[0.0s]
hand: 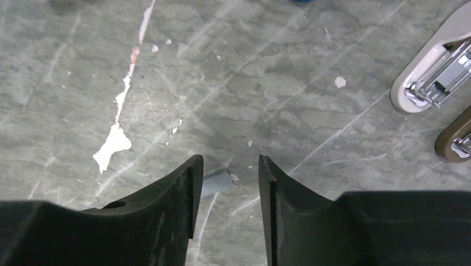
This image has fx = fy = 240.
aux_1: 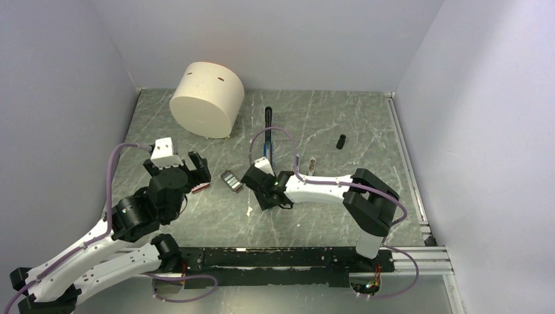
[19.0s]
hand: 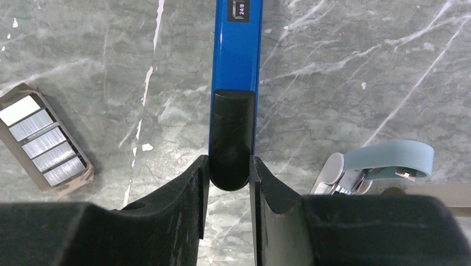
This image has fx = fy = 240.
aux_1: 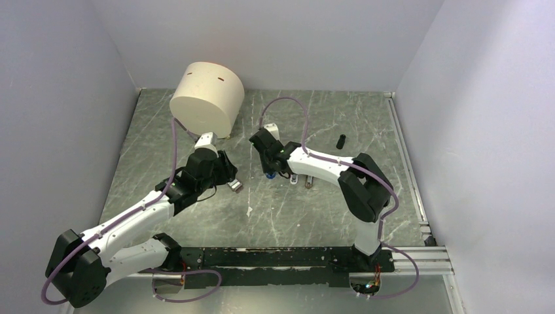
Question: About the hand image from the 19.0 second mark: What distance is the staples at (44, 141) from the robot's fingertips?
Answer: Estimated at 15.3 centimetres.

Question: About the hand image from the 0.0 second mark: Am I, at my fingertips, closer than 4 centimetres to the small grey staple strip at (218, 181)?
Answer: yes

